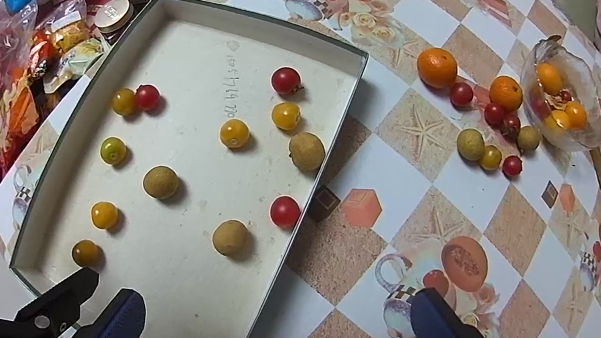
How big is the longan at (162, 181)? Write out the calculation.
Real size ≈ 2.5 cm
Edge pixels: (154, 198), (169, 167)
Size in pixels = √((169 − 154)² + (198 − 167)²) = 34 px
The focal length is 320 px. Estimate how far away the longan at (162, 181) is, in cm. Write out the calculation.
Distance = focal length × real size / size in pixels = 320 × 2.5 / 34 = 23.5 cm
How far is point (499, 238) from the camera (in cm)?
23.3
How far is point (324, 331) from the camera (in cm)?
22.7
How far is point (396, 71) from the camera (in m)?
0.262
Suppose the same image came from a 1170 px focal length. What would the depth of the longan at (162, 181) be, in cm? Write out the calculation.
Distance = focal length × real size / size in pixels = 1170 × 2.5 / 34 = 86.0 cm
